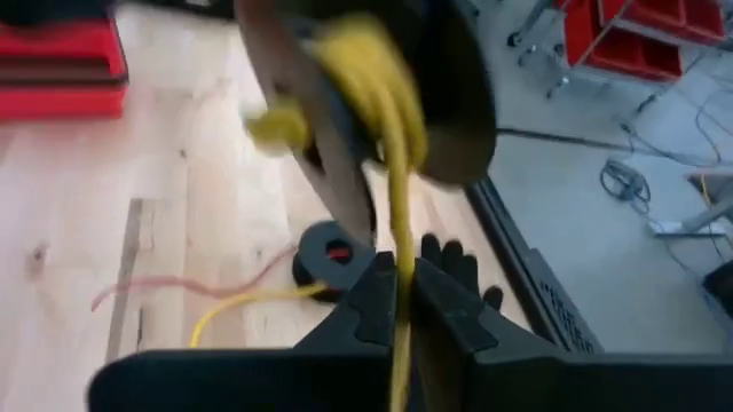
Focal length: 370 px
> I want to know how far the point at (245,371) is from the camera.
Maybe 3.5cm.
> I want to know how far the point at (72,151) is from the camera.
Maybe 32.2cm.
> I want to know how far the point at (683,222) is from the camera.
Maybe 213.9cm.
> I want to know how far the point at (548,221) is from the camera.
Maybe 177.9cm.
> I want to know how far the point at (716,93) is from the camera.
Maybe 400.3cm.
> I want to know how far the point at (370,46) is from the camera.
Maybe 8.6cm.
